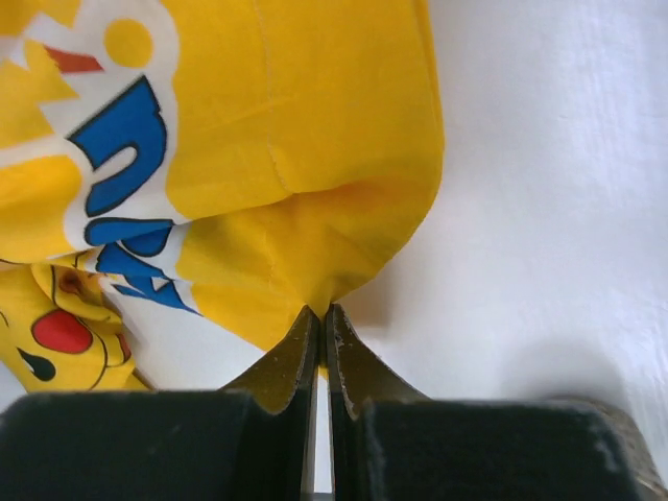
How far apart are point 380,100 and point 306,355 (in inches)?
3.38

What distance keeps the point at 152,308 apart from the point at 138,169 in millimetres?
123

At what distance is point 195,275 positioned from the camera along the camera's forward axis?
0.187 meters

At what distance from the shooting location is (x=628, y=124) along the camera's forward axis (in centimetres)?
13.6

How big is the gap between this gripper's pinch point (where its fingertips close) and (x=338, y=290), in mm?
9

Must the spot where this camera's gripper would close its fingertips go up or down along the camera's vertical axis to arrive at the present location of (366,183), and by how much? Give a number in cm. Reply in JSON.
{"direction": "up", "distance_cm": 4.6}

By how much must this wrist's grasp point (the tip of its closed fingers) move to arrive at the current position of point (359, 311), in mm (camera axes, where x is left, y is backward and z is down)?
(-17, -66, 10)

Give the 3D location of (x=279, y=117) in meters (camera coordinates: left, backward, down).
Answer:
(0.019, -0.143, -0.048)

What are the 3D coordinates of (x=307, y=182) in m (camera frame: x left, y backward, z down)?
(0.010, -0.148, -0.026)

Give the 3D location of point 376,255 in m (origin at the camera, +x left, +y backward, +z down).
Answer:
(-0.016, -0.155, 0.000)

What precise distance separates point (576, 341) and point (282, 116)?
0.166 m

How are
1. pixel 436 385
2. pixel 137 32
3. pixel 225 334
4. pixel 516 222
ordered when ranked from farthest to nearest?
1. pixel 225 334
2. pixel 436 385
3. pixel 516 222
4. pixel 137 32

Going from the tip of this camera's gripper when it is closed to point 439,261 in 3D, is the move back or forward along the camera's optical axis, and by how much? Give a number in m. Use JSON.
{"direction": "forward", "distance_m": 0.036}

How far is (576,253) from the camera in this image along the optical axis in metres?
0.166

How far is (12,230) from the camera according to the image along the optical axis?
0.180m

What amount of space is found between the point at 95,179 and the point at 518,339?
0.205 m

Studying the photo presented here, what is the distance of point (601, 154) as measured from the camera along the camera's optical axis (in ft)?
0.471

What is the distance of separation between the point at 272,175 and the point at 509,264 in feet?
0.352

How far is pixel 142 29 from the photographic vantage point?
137 millimetres

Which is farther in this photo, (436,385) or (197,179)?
(436,385)

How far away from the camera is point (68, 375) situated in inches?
10.51

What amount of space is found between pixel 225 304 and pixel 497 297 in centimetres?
13.0

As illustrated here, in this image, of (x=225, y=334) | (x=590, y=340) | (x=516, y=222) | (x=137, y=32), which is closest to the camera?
(x=137, y=32)

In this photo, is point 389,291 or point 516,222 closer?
point 516,222

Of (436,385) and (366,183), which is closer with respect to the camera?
(366,183)

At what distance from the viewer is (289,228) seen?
16.0cm

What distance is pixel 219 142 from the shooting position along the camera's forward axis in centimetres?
15.2
